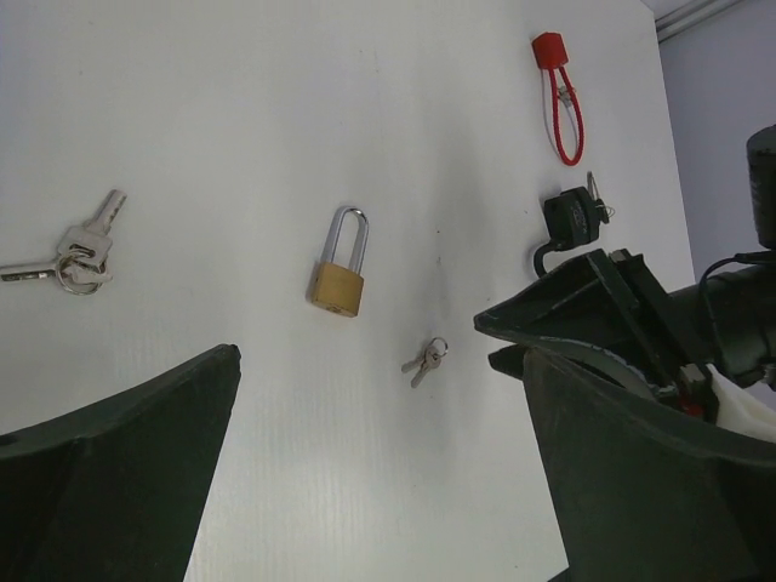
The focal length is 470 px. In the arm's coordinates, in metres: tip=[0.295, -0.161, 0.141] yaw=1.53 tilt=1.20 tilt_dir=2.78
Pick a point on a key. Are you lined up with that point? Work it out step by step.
Key: at (90, 237)
Going straight down, the gripper lands at: (226, 370)
Offset right in the image ≈ -0.070 m
Offset up in the image ≈ 0.058 m
Image right, in the arm's axes = (cos(yaw), sin(yaw)) = (cos(1.53), sin(1.53)) = (0.041, 0.999)
Image up, in the arm's axes = (-sin(yaw), cos(yaw)) = (-0.999, 0.041)
Move = offset right × image right + offset up × image up = -0.070 × (0.041, 0.999) + 0.058 × (-0.999, 0.041) = (-0.061, -0.068) m
Target = tip + move = (0.295, -0.161) + (-0.061, -0.068) = (0.234, -0.229) m
Distance to move = √((-0.061)² + (-0.068)²) = 0.091 m
Lined up (within 0.02 m)? 0.091 ≥ 0.02, so no
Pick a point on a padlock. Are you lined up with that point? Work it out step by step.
Padlock: at (337, 287)
Going straight down, the gripper lands at: (226, 370)
Offset right in the image ≈ 0.059 m
Offset up in the image ≈ 0.051 m
Image right, in the arm's axes = (cos(yaw), sin(yaw)) = (cos(1.53), sin(1.53)) = (0.041, 0.999)
Image up, in the arm's axes = (-sin(yaw), cos(yaw)) = (-0.999, 0.041)
Move = offset right × image right + offset up × image up = 0.059 × (0.041, 0.999) + 0.051 × (-0.999, 0.041) = (-0.049, 0.061) m
Target = tip + move = (0.295, -0.161) + (-0.049, 0.061) = (0.246, -0.100) m
Distance to move = √((-0.049)² + 0.061²) = 0.078 m
Lined up (within 0.02 m)? 0.078 ≥ 0.02, so no
